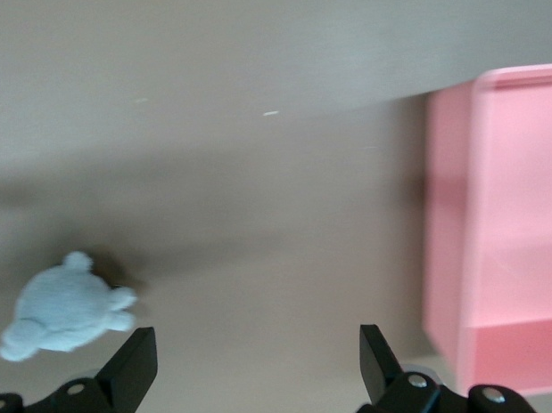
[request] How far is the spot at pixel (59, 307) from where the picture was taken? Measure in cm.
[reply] Around 33.7 centimetres.
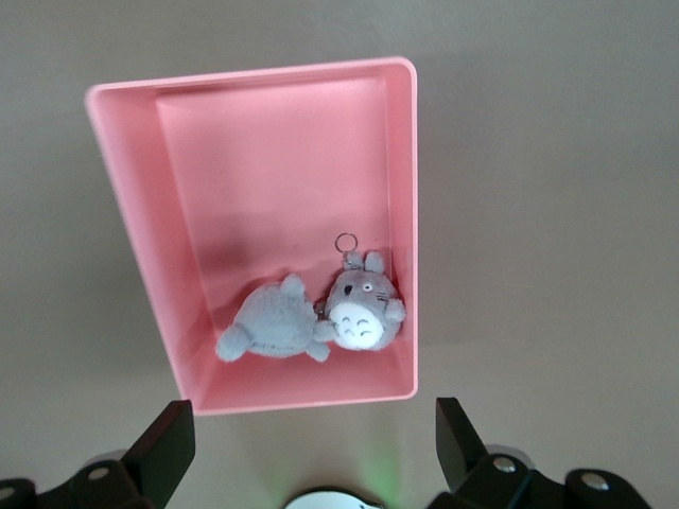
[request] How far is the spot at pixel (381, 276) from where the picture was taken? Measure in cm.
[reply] Around 43.6 centimetres.
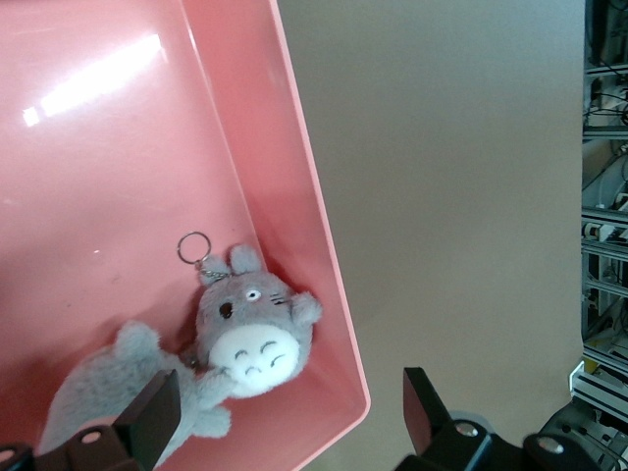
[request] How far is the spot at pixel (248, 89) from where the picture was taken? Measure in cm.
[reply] Around 22.1 centimetres.
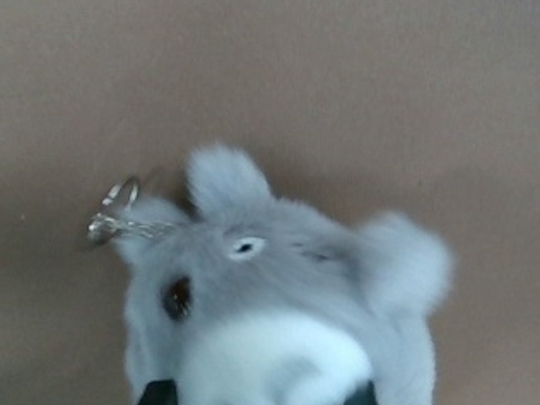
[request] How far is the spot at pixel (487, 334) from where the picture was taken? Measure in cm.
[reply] Around 21.2 centimetres.
